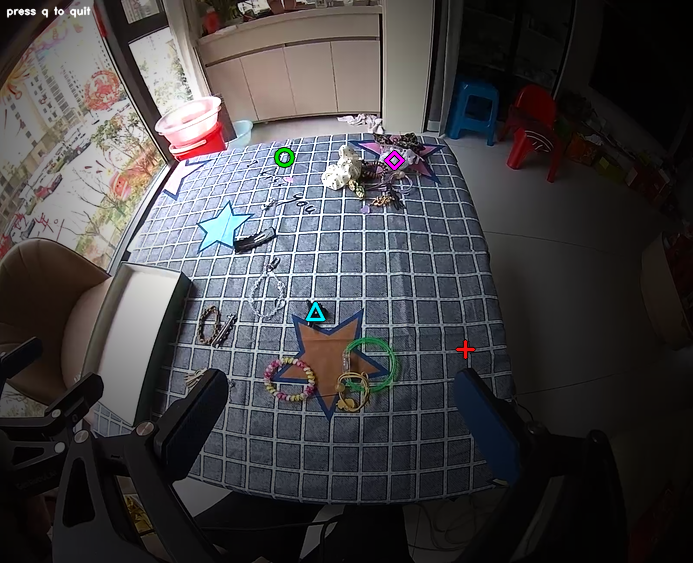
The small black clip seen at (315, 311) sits 39.1 centimetres from the camera.
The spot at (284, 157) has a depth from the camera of 57.9 centimetres.
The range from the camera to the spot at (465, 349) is 36.1 centimetres.
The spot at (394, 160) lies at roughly 48.9 centimetres from the camera.
